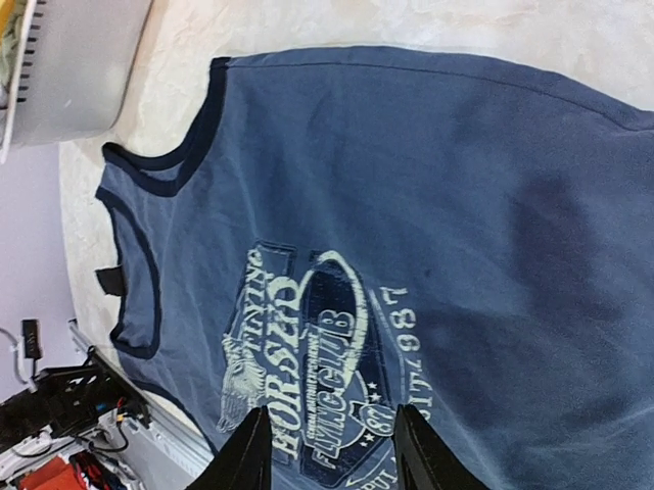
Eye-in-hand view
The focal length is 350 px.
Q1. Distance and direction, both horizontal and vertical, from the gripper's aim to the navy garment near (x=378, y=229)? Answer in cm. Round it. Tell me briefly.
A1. Correction is 3 centimetres right and 0 centimetres up.

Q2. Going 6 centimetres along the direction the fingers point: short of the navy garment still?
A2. yep

